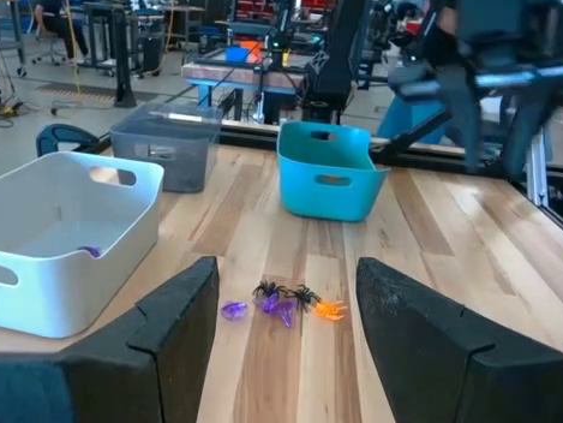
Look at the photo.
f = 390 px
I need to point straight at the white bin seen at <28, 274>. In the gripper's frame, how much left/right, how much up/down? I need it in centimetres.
To center the white bin seen at <28, 274> on the tool axis, the gripper moves 16.8 centimetres left and 7.7 centimetres down.

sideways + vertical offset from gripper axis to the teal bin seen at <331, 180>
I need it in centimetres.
The alignment correction needed for the teal bin seen at <331, 180> in the gripper frame is 8.6 centimetres right and 8.0 centimetres down.

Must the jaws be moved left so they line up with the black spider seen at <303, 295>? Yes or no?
no

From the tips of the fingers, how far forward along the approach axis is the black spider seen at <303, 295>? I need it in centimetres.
Roughly 22.6 centimetres.

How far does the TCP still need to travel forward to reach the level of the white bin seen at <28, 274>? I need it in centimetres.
13.9 centimetres or so.

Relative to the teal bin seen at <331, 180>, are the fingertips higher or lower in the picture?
In the picture, the fingertips appear lower than the teal bin seen at <331, 180>.

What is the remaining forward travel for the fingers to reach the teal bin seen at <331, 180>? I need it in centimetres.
Roughly 38.8 centimetres.

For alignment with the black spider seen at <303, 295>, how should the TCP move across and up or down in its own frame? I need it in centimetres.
In gripper coordinates, pointing the fingers straight at the black spider seen at <303, 295> calls for a shift of 3.4 centimetres right and 14.8 centimetres down.

